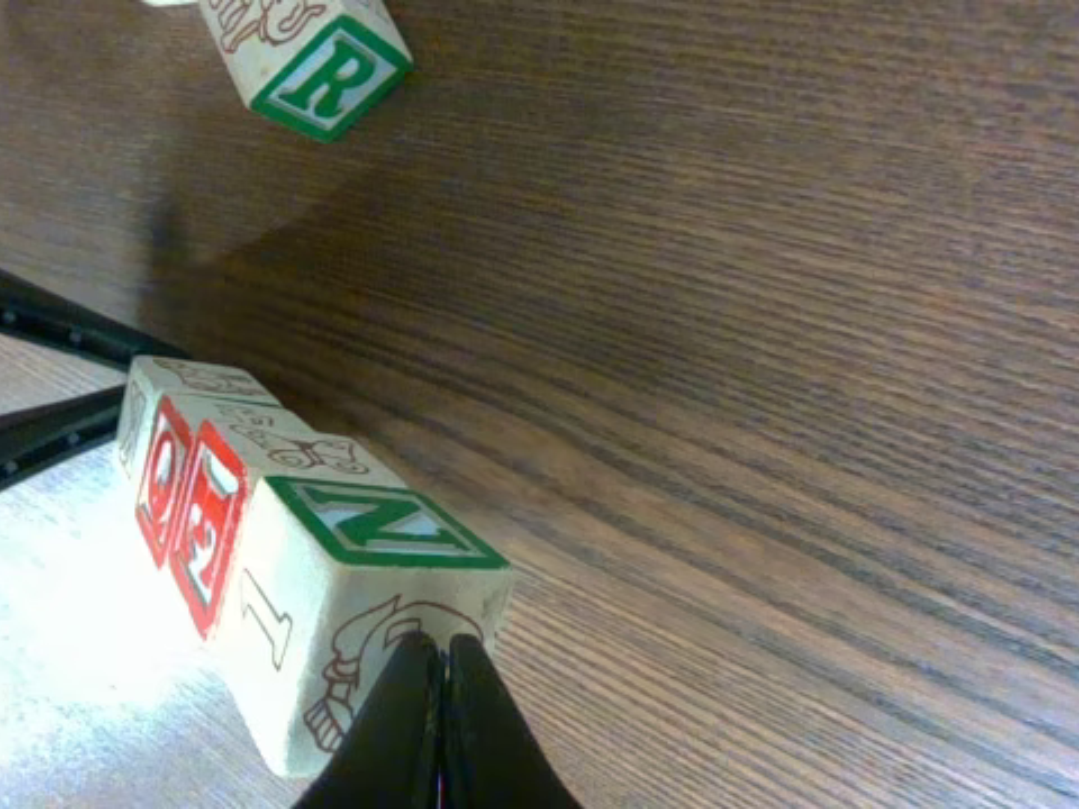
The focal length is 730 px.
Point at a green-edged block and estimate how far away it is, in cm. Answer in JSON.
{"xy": [347, 68], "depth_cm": 16.1}
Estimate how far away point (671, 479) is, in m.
0.147
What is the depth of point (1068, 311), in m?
0.116
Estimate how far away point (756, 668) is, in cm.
13.9
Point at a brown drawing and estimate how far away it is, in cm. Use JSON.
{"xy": [392, 619], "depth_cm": 9.3}
